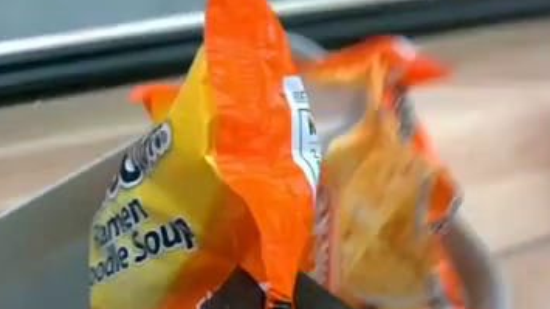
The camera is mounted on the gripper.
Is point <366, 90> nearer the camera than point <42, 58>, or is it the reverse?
point <366, 90>
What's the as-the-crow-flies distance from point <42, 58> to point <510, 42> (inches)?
11.0
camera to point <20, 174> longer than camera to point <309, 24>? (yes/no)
No
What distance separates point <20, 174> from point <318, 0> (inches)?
7.7
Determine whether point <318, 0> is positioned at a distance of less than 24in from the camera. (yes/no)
Yes
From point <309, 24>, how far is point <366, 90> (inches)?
5.8
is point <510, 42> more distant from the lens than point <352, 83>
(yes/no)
Yes
